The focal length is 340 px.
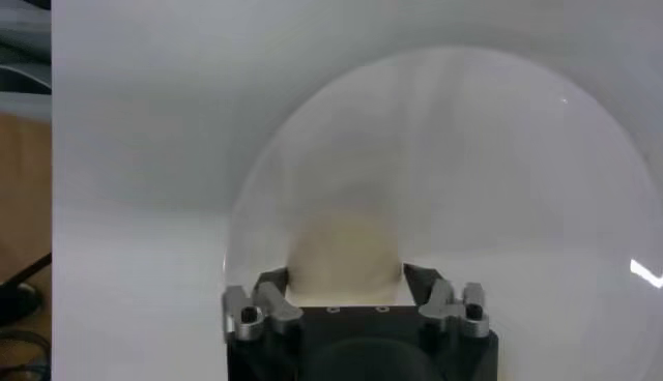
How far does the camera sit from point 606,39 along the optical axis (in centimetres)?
25.3

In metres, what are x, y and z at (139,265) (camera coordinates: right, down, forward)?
(-0.141, 0.049, 0.245)

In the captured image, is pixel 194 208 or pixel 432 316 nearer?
pixel 432 316

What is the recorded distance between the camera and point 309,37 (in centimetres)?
24.1

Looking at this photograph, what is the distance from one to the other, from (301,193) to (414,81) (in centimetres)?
10.8

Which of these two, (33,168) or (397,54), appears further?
(33,168)

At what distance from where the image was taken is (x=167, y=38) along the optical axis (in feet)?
0.775

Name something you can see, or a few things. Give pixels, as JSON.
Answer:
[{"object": "bun", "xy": [345, 256]}]

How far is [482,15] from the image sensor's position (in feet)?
0.810

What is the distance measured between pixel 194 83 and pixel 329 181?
0.387 feet

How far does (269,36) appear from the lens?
0.240 metres

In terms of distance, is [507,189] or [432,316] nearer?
[432,316]

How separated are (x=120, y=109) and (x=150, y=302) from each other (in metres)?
0.140

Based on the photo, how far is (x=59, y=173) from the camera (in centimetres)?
23.7

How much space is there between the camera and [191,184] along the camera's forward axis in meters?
0.244

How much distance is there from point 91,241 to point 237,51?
0.171m

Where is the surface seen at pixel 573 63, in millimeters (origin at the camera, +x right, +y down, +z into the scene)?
(179, -100, 253)

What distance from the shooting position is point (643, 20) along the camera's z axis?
0.253 m
